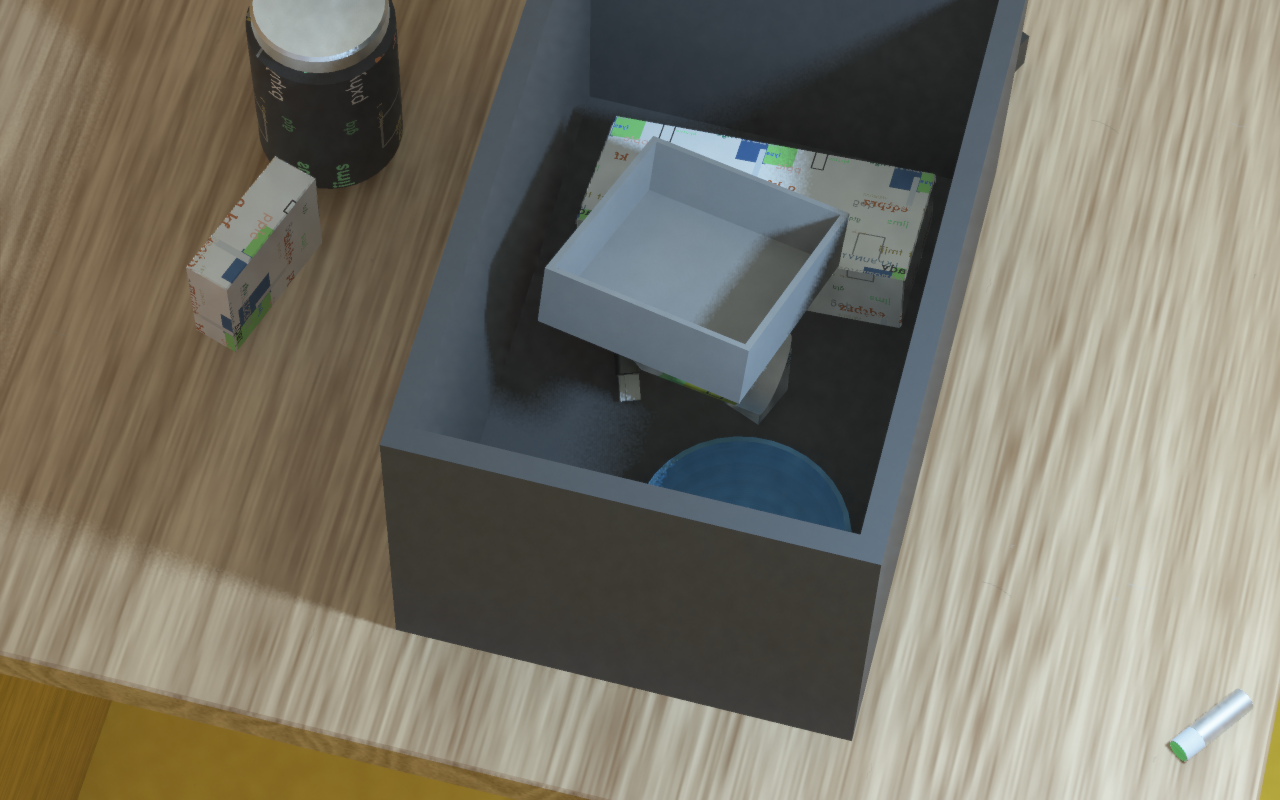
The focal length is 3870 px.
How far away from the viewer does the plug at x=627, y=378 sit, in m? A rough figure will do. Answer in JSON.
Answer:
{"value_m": 2.2}
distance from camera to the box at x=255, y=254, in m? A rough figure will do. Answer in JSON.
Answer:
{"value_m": 2.2}
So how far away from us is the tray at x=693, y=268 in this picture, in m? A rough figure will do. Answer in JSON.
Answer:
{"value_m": 2.1}
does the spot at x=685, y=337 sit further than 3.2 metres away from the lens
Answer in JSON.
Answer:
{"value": false}
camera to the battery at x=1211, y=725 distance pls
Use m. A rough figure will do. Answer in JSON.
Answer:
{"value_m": 2.1}
